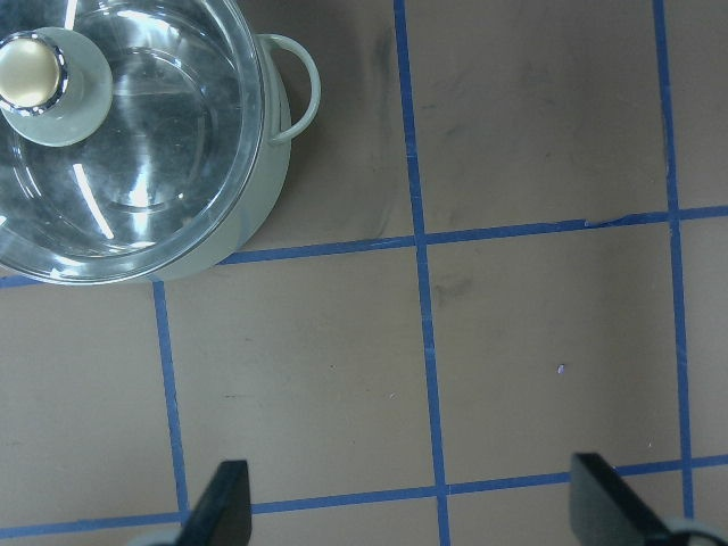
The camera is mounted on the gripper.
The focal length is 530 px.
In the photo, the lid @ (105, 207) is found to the left of the gripper.
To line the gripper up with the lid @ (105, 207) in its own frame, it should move 21.5 centimeters to the left and 8.6 centimeters up.
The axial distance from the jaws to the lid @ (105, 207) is 25.5 centimeters.
